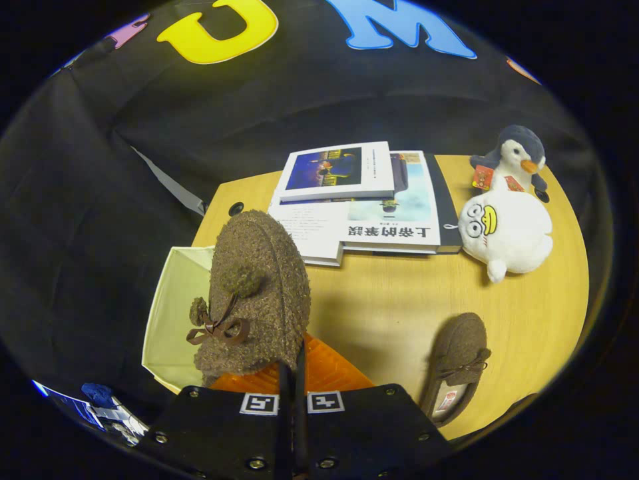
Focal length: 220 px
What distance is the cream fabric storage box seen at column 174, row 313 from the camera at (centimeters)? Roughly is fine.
31 cm
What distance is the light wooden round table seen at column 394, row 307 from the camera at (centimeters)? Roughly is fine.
34 cm
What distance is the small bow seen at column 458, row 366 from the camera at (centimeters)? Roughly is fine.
20 cm
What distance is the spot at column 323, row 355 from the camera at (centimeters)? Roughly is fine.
11 cm
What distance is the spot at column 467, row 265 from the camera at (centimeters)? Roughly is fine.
33 cm
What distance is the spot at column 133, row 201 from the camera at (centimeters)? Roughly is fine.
64 cm
